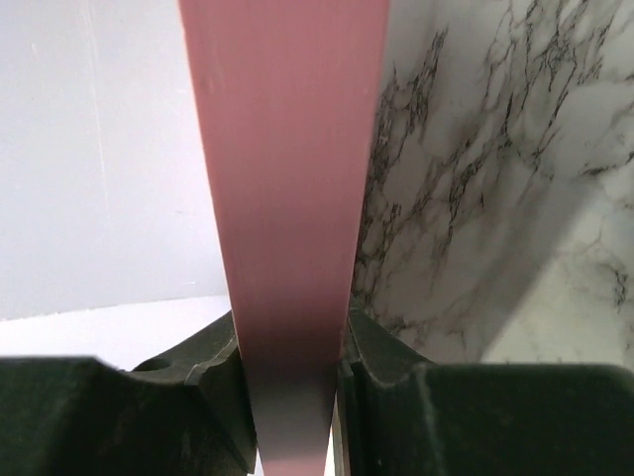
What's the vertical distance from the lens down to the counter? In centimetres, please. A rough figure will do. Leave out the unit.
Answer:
18
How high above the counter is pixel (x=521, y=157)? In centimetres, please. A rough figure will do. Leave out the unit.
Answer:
0
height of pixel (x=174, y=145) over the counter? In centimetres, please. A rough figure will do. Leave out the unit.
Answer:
13
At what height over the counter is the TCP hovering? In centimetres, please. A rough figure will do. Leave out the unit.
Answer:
12
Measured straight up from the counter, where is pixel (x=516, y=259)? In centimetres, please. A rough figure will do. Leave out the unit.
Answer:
0
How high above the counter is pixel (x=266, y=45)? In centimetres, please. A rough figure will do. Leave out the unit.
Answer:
16
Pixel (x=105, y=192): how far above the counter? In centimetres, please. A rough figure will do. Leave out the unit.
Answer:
24
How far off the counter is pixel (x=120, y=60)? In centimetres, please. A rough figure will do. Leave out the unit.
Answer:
20
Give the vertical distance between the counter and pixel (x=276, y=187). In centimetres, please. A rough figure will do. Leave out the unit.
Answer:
16
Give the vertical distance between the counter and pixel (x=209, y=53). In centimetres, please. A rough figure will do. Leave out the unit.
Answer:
17
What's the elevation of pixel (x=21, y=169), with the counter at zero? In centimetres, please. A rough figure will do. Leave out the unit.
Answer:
34
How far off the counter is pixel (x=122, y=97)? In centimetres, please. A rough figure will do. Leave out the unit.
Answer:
20
